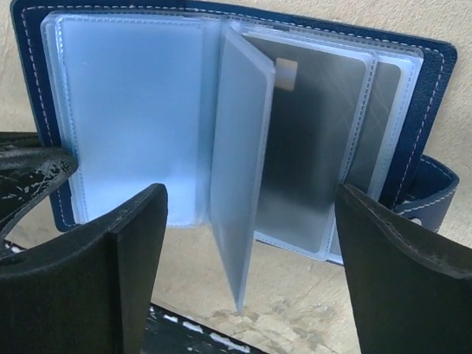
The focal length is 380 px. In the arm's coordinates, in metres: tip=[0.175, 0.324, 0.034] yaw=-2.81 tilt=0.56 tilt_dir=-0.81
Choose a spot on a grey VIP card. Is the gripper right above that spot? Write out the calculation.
Grey VIP card: pixel (314, 109)
Spot straight below the gripper: (249, 190)
Error right in the image ~ 0.024 m
Error up in the image ~ 0.035 m
Image right, in the arm's axes = (cos(yaw), sin(yaw)) = (cos(-2.81), sin(-2.81)) = (-0.946, -0.326)
Image up, in the arm's axes = (-sin(yaw), cos(yaw)) = (0.326, -0.946)
Move = error right * image right + error up * image up = 0.024 * (-0.946, -0.326) + 0.035 * (0.326, -0.946) = (-0.011, -0.041) m
Target = tip + move = (0.175, 0.324) + (-0.011, -0.041) = (0.164, 0.283) m
Length of the move = sqrt((-0.011)**2 + (-0.041)**2) = 0.042 m
Lined up (within 0.02 m)? 0.042 >= 0.02, so no
